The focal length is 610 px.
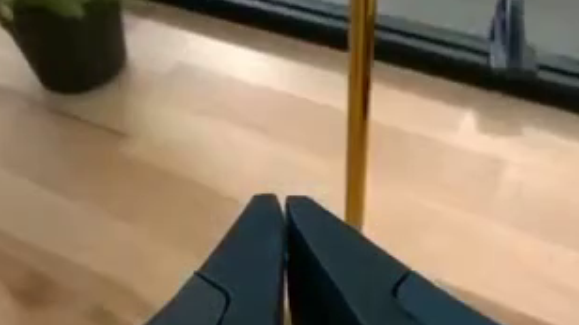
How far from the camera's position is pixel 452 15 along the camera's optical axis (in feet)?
5.895

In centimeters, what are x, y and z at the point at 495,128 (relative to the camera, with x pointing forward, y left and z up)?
(36.7, -11.9, 2.0)

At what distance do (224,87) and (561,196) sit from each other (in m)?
0.209

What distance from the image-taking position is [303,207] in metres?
0.100

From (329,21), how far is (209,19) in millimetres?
96

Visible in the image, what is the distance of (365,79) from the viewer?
160mm

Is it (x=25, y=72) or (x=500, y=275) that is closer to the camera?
(x=500, y=275)

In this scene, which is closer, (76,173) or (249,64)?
(76,173)

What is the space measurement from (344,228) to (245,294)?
0.084ft

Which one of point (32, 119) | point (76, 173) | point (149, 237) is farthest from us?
point (32, 119)

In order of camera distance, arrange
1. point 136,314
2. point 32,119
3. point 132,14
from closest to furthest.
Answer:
point 136,314 → point 32,119 → point 132,14

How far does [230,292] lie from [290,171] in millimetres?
282

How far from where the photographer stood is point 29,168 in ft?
1.193

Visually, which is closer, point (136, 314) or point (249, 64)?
point (136, 314)

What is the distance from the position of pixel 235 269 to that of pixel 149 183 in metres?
0.285

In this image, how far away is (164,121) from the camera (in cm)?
38.5

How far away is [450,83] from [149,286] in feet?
0.735

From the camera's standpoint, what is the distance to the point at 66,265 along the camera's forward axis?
1.039 ft

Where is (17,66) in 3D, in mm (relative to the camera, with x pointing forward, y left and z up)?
(431, 202, 71)

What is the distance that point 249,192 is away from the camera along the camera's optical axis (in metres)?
0.344

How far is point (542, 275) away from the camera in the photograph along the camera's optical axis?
0.303 m

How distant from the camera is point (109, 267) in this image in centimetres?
31.5

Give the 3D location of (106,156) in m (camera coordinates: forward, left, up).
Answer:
(0.366, 0.113, 0.004)
